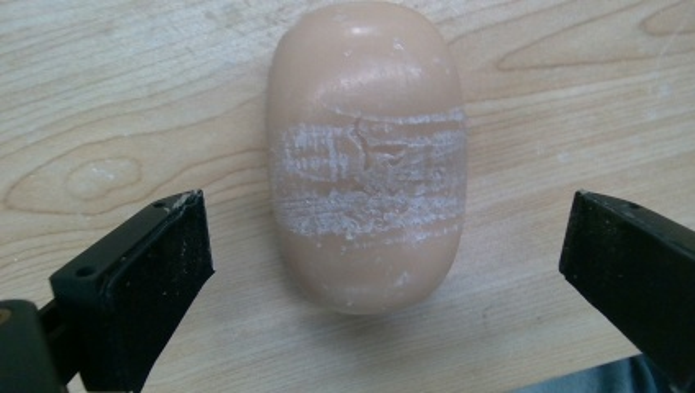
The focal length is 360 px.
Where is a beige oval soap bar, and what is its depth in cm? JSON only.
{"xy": [366, 113], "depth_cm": 9.1}
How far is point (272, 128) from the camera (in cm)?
9.7
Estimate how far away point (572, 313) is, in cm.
14.0
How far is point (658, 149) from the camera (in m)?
0.13
